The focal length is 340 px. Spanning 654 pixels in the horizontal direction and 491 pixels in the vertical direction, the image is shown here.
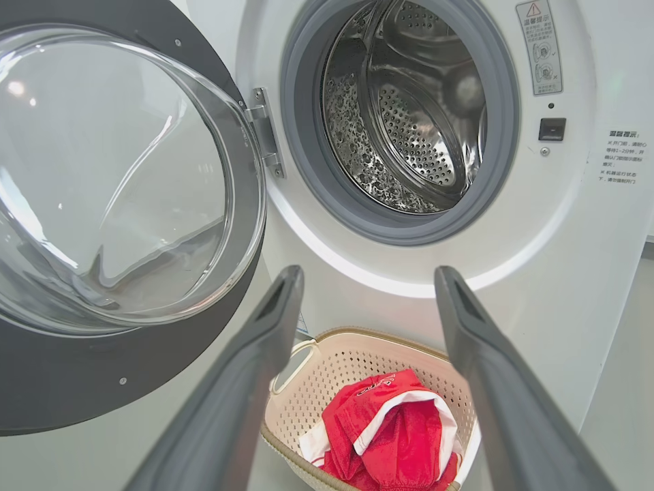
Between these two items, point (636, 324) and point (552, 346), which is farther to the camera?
point (636, 324)

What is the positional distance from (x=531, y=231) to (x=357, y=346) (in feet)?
1.116

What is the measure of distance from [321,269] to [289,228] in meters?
0.090

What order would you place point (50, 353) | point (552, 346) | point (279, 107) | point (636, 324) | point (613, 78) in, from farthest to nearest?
point (636, 324) → point (279, 107) → point (552, 346) → point (50, 353) → point (613, 78)

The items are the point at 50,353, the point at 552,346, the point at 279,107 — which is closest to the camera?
the point at 50,353

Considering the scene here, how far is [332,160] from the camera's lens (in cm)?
53.2

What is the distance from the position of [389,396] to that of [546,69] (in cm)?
40.7

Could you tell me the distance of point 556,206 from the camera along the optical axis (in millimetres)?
319

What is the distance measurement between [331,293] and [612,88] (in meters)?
0.475

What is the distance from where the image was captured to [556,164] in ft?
0.993

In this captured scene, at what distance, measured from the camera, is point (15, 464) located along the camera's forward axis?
623 millimetres

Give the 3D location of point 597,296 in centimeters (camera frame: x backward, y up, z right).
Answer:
(-32.3, -5.3, 27.7)

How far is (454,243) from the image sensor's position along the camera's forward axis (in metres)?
0.424

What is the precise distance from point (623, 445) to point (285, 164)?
2.156 feet

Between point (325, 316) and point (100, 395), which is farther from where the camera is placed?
point (325, 316)

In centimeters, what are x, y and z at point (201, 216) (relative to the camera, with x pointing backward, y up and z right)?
(-39.7, 3.3, -14.4)

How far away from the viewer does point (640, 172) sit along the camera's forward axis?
253 mm

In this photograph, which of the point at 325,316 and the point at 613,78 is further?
the point at 325,316

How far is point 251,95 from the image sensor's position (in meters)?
0.492

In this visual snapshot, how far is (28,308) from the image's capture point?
27.7cm

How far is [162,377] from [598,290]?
0.477m

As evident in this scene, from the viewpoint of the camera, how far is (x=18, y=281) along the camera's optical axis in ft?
0.890

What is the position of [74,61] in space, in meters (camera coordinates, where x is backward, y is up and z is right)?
(-0.282, 0.151, -0.208)
